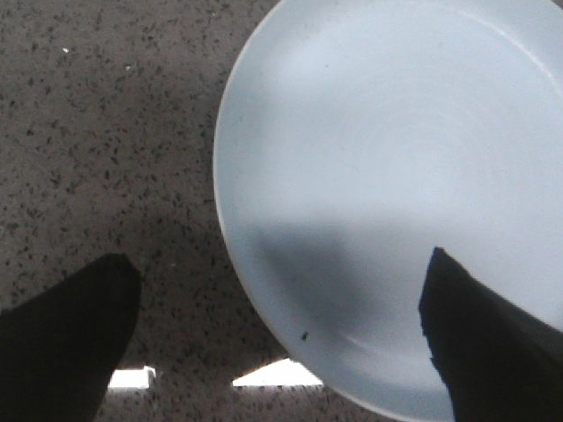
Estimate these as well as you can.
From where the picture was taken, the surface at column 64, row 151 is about 17 cm away.
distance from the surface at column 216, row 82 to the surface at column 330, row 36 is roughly 5 cm
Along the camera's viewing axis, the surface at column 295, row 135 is 19 cm out.
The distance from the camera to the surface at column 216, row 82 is 19 cm.
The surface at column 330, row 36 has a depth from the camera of 19 cm.
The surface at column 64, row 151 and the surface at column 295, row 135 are 9 cm apart.
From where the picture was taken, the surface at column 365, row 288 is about 19 cm away.
